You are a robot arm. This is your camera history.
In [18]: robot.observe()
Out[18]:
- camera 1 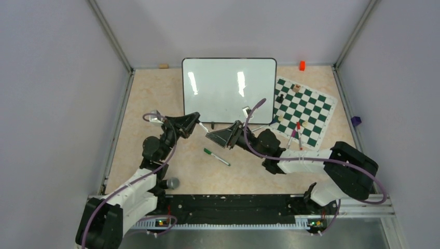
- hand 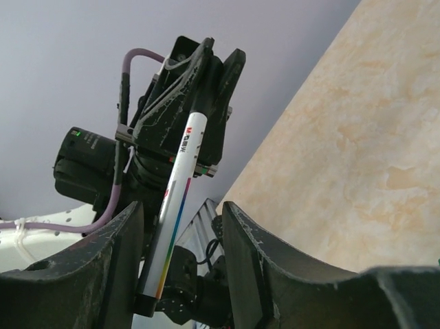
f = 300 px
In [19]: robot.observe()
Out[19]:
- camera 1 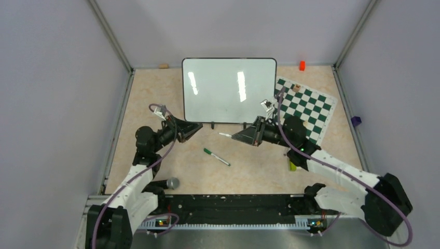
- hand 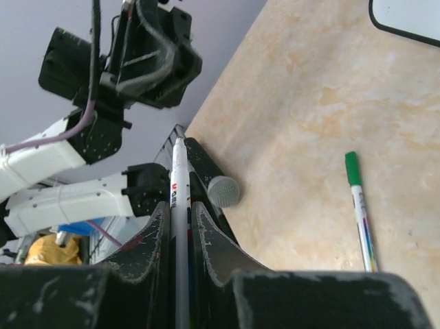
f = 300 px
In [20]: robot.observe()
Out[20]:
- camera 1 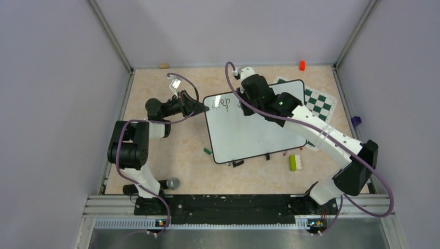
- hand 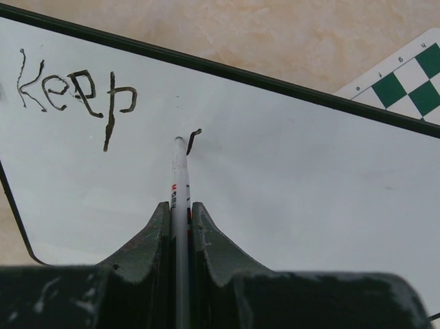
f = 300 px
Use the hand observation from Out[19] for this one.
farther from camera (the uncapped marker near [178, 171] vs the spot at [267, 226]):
the spot at [267, 226]
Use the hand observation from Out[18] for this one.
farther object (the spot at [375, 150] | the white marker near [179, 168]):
the spot at [375, 150]
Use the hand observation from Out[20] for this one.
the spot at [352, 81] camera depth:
41.6 centimetres
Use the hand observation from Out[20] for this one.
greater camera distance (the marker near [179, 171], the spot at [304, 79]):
the spot at [304, 79]
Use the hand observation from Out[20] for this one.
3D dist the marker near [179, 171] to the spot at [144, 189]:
7.0 centimetres
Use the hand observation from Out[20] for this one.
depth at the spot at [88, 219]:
25.1 centimetres
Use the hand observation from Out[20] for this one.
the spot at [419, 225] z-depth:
21.5 centimetres
